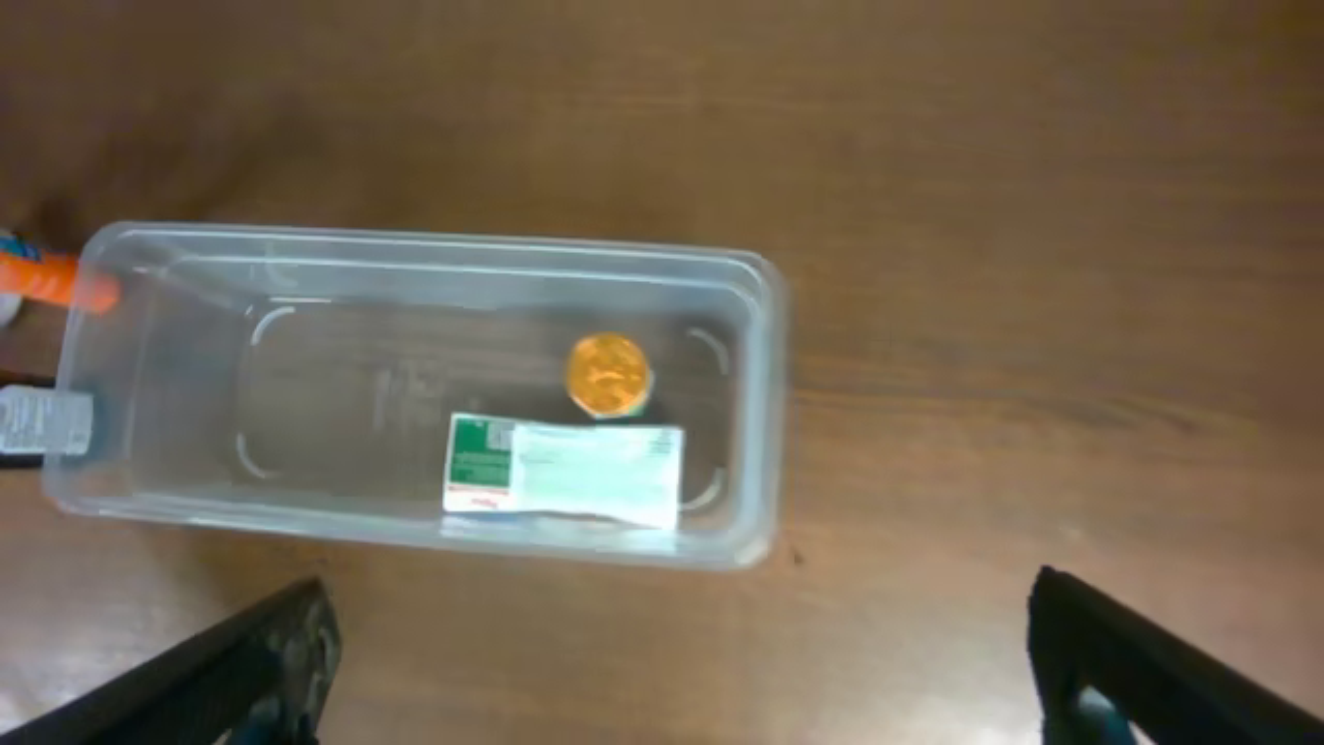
Prompt: With the photo rotated by two full turns, is the gold-lidded jar to the right or left of the orange bottle @ (38, 272)?
Response: right

Prompt: To stack the gold-lidded jar on top of the orange bottle @ (38, 272), which way across the picture must the gold-lidded jar be moved, left or right?
Response: left

